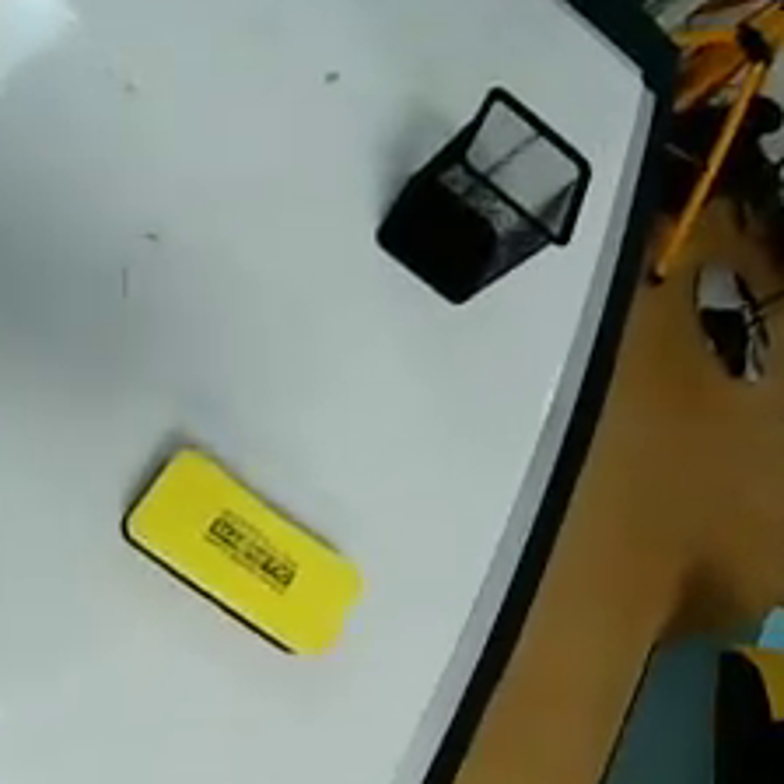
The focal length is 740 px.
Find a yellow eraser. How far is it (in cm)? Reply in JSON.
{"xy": [197, 519], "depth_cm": 32.4}
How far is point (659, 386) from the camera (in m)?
1.696
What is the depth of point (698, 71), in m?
1.735
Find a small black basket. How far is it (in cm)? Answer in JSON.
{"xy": [453, 246], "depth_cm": 45.6}
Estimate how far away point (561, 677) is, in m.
1.304
